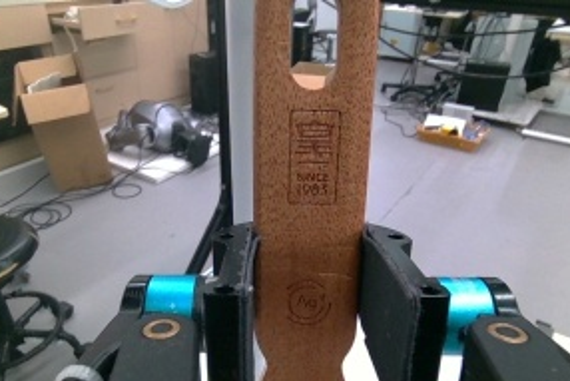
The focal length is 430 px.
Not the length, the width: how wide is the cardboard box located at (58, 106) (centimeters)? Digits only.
26.5
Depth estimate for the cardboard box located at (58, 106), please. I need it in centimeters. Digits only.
188.8
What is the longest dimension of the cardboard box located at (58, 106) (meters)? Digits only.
0.671
